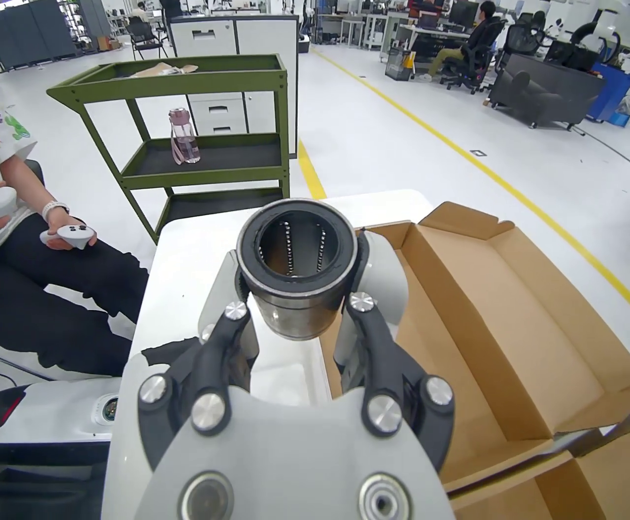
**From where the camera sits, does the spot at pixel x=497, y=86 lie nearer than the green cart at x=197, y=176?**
No.

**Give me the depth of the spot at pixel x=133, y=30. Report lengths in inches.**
136 inches.

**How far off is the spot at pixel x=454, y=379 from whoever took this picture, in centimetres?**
29 centimetres.

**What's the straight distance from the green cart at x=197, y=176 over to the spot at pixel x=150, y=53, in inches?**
175 inches.

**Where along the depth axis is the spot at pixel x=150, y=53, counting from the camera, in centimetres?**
355 centimetres.

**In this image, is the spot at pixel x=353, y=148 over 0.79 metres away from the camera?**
Yes.

